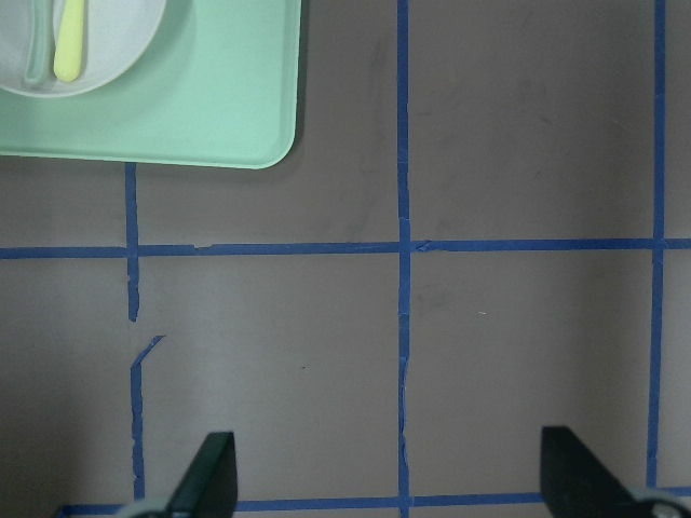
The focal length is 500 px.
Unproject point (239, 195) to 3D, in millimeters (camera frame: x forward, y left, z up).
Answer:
(452, 97, 59)

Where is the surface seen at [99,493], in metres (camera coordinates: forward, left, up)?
(0.456, 0.226, -0.213)

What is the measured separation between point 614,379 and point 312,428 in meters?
0.286

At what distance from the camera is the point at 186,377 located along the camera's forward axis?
1.495ft

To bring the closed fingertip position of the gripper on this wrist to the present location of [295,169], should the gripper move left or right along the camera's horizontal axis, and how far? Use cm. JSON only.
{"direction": "left", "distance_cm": 5.9}

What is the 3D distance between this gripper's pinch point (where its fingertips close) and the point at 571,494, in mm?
56

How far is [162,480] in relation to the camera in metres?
0.458

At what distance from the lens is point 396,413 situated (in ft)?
1.518

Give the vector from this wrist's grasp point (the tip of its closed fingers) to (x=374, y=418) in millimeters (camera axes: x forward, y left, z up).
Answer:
(302, -13, -87)

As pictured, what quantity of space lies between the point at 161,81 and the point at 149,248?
0.490 ft

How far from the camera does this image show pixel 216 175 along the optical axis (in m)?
0.451

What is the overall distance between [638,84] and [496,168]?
0.503 feet

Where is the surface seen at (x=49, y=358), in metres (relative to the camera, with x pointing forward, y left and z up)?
(0.451, 0.269, -0.089)

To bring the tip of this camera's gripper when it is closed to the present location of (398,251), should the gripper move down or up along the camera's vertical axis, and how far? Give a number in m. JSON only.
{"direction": "up", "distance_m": 0.066}

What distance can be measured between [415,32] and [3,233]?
411mm

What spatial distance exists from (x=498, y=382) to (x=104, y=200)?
0.395m

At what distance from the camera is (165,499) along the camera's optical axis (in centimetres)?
45.8

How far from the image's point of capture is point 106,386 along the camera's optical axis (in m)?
0.454

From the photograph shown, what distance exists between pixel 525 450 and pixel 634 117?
0.325 meters

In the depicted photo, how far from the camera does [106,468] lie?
1.495ft

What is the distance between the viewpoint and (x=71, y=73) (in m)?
0.433

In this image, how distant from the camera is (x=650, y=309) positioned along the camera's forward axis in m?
0.467
